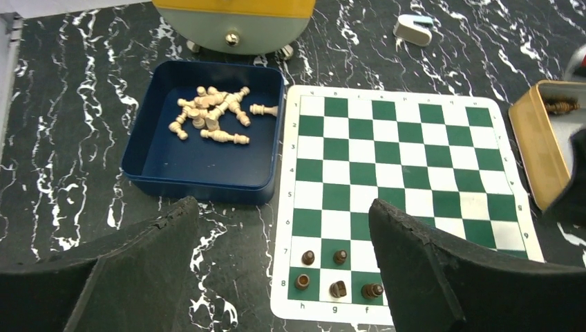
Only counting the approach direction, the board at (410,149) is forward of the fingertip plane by 215 millimetres.
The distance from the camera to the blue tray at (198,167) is 411 millimetres.
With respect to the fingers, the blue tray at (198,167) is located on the left.
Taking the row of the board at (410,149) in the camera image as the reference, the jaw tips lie below it.
